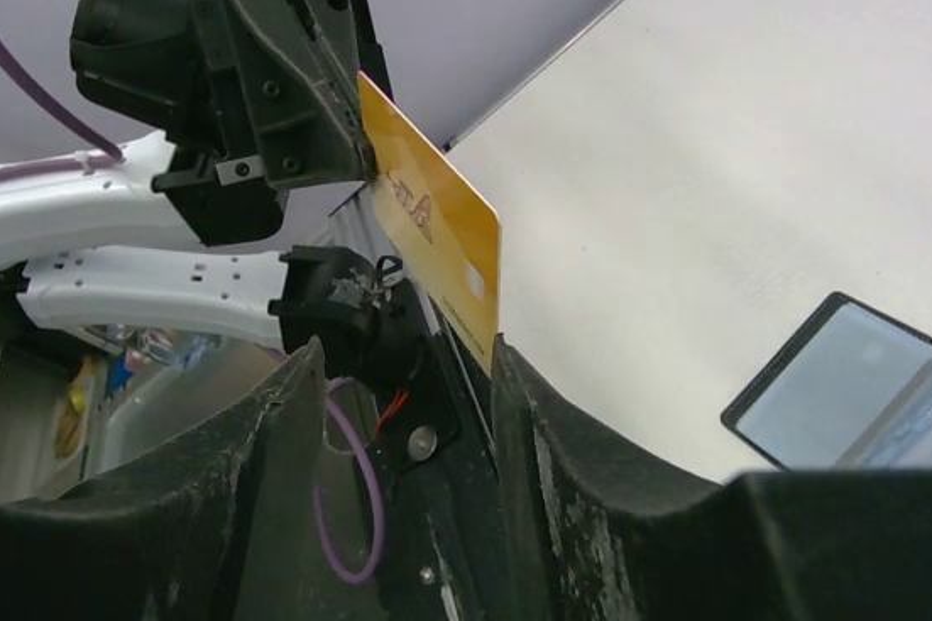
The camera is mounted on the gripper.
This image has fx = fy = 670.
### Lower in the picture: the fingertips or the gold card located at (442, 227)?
the fingertips

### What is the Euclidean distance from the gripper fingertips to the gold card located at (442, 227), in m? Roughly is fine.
0.04 metres

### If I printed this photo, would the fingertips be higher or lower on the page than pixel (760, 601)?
higher

